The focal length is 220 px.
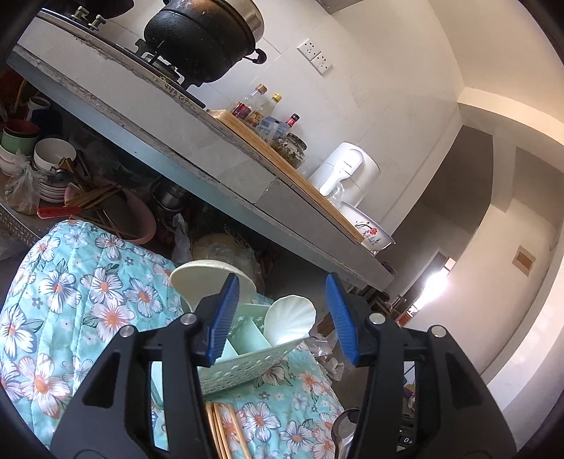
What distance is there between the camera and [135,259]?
31.5 cm

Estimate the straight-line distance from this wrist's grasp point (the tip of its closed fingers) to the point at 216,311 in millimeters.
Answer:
55

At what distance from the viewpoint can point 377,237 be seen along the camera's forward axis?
592mm

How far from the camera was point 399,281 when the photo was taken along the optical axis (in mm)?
4204

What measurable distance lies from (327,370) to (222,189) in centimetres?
150.6

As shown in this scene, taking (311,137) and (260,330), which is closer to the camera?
(260,330)

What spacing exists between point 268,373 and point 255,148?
15.32 inches

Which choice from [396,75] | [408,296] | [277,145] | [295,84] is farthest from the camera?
[408,296]

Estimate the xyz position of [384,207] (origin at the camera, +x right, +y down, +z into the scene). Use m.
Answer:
(0.710, -0.119, 1.399)

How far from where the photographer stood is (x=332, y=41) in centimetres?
73.0

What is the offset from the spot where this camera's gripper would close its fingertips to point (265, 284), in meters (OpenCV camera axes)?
(-0.068, 0.196, 0.688)

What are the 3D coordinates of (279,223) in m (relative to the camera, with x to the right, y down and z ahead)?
(-0.007, -0.002, 0.382)

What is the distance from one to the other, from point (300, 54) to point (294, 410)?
1152 millimetres

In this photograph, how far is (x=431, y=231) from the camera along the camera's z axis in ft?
13.371

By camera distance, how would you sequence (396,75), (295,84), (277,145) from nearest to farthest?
1. (277,145)
2. (295,84)
3. (396,75)

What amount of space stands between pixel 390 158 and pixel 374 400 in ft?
4.665

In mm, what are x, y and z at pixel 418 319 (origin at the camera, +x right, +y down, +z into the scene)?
(1633, 1146, 2067)

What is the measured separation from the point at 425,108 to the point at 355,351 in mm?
1709

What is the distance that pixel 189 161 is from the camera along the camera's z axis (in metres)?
0.272

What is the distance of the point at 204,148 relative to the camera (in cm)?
27.1

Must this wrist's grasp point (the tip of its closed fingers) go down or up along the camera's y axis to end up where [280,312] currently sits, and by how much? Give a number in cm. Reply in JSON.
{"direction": "down", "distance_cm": 8.9}

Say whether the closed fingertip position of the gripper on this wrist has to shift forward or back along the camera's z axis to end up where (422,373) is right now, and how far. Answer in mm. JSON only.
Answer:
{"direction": "back", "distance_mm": 77}

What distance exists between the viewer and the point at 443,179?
375.0cm

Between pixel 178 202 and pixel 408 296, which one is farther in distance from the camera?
pixel 408 296

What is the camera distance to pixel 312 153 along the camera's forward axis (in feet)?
3.251

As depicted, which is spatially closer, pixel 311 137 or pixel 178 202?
pixel 178 202

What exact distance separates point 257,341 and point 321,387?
0.807ft
